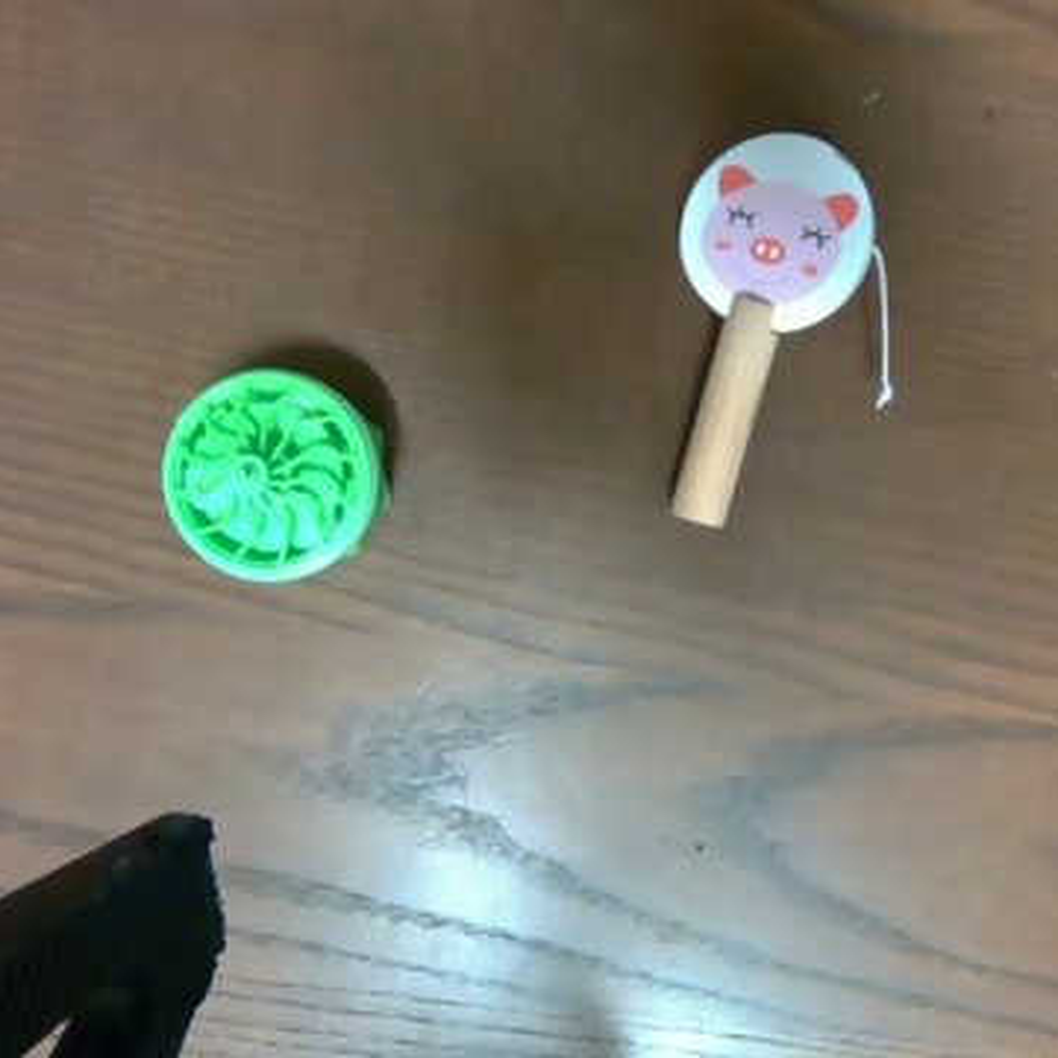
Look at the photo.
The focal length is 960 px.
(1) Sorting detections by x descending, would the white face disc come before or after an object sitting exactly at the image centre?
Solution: before
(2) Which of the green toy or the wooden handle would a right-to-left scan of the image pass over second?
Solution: the green toy
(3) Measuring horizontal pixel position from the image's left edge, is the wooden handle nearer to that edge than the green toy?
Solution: no
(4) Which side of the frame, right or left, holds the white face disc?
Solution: right
